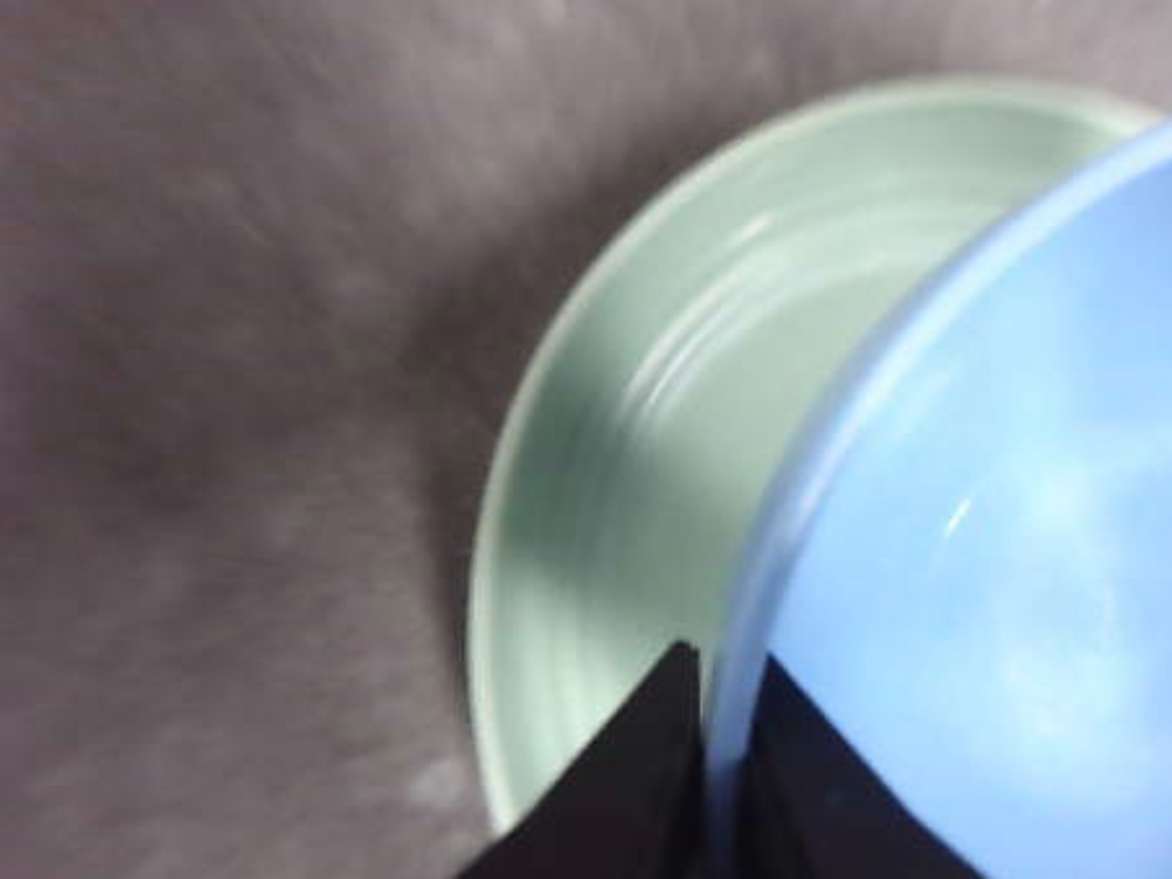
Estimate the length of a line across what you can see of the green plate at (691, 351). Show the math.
Actual span ≈ 14.2 cm
Opposite edges: (470, 674), (967, 78)
Apparent span = √((967 − 470)² + (674 − 78)²) = 776 px
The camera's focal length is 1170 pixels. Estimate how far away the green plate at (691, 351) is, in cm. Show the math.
Distance = focal length × actual span ÷ apparent span = 1170 × 14.2 ÷ 776 = 21.4 cm
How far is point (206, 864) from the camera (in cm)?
19.1
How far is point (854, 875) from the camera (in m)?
0.08
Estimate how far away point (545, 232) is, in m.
0.23
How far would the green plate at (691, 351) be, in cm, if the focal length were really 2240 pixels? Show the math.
Distance = focal length × actual span ÷ apparent span = 2240 × 14.2 ÷ 776 = 41.0 cm
